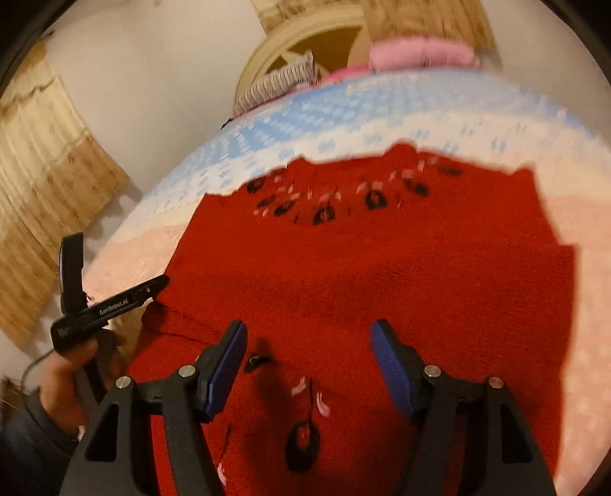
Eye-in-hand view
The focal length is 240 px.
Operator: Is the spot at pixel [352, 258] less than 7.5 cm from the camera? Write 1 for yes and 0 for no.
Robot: 0
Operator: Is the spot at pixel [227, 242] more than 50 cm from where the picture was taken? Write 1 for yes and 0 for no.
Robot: 0
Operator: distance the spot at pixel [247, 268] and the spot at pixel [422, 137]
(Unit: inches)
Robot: Straight line: 10.3 in.
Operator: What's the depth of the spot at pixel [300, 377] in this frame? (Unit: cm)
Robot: 10.9 cm from the camera.
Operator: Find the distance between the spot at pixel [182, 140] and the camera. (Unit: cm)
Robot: The depth is 174.7 cm.
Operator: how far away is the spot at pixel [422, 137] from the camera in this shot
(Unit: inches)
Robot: I'd estimate 9.6 in.
